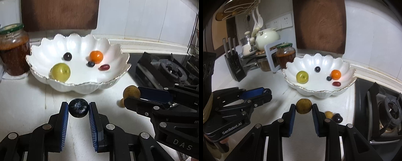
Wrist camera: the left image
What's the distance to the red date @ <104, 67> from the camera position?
0.340m.
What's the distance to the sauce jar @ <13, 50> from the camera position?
0.224m.
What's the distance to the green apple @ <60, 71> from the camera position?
0.256m.
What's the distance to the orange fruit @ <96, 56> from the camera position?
0.355m.
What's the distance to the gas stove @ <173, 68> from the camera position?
0.346m.
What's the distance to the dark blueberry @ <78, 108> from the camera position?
0.116m.
